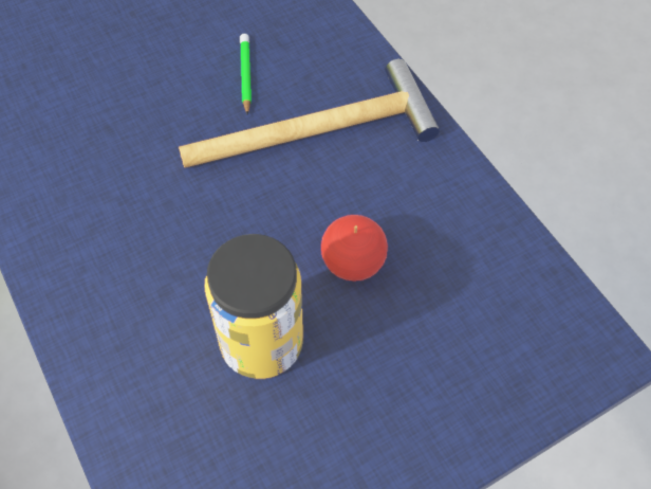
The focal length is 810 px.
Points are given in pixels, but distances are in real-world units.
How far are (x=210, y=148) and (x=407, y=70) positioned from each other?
0.846 feet

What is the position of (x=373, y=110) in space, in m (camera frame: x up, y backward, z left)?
(0.157, -0.940, -0.056)

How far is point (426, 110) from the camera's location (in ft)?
3.073

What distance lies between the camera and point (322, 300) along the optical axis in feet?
2.758

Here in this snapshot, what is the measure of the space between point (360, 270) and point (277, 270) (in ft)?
0.474

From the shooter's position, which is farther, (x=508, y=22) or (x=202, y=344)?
(x=508, y=22)

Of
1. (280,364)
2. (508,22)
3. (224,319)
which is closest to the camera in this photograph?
(224,319)

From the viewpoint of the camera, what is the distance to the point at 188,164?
0.909 meters

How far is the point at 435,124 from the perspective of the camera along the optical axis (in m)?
0.931

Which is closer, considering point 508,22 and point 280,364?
point 280,364

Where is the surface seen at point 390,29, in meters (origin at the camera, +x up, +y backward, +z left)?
(0.627, -2.331, -0.190)

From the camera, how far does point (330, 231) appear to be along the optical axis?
2.692 feet

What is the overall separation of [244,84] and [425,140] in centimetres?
23.0

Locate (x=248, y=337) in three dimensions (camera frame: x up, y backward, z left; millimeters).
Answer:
(-81, -704, 67)

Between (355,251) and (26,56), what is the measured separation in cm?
51.8

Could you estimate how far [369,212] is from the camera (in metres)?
0.895

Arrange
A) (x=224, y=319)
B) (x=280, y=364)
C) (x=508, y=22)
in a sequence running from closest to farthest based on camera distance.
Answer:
1. (x=224, y=319)
2. (x=280, y=364)
3. (x=508, y=22)

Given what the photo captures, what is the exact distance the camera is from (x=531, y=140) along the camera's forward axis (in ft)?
6.995

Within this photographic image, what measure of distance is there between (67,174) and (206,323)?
0.254 metres

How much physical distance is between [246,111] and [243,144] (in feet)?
0.202

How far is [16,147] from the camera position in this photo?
0.936 meters

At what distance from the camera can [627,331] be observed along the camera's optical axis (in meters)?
0.827
